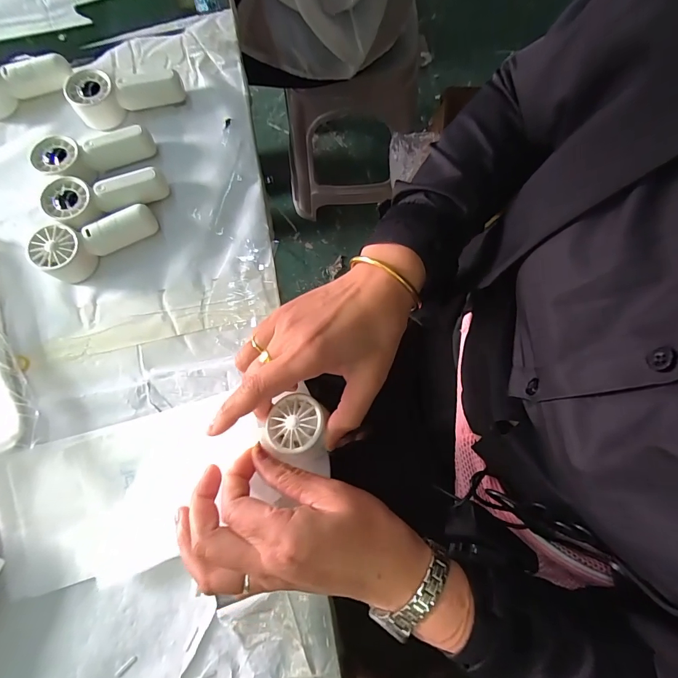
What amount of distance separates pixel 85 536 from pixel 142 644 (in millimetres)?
97

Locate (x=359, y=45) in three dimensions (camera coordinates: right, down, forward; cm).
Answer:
(3.3, -47.0, 61.8)

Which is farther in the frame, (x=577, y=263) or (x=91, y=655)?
(x=91, y=655)

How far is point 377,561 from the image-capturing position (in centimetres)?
23.0

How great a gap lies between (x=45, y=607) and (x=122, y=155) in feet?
1.35

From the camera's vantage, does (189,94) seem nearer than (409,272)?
No

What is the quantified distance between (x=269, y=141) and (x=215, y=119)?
971 millimetres

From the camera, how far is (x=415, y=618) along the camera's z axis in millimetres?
235

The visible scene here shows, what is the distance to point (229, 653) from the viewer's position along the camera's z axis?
305mm

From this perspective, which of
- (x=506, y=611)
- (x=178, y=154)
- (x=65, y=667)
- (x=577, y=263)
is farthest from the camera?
(x=178, y=154)

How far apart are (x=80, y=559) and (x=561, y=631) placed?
36.4 centimetres

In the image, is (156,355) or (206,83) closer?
(156,355)

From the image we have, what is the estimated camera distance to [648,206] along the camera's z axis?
0.585ft

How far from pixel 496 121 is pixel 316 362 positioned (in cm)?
23.7

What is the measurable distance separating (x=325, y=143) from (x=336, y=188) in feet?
0.99

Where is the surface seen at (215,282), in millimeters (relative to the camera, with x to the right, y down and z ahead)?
(-120, -55, 375)

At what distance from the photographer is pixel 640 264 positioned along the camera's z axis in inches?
7.06

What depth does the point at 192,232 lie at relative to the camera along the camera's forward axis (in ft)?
1.26

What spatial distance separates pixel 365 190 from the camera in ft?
3.44

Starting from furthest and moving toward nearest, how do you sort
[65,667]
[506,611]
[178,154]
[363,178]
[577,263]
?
[363,178] > [178,154] > [65,667] > [506,611] > [577,263]

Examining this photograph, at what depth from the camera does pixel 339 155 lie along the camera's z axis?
4.076 ft

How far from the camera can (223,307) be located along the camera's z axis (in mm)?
370

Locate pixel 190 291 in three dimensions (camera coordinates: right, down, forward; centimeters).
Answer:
(-14.4, -4.5, 37.3)
